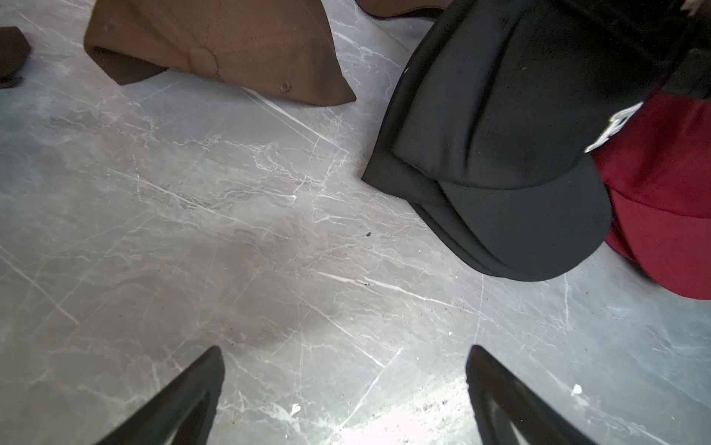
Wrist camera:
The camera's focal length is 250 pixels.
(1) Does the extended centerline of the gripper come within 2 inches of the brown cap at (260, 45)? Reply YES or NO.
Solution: NO
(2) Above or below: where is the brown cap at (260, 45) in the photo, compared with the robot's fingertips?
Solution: above
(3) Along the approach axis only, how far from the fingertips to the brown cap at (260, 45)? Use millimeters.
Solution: 140
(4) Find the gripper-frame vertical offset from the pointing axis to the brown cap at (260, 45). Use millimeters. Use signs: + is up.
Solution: 110
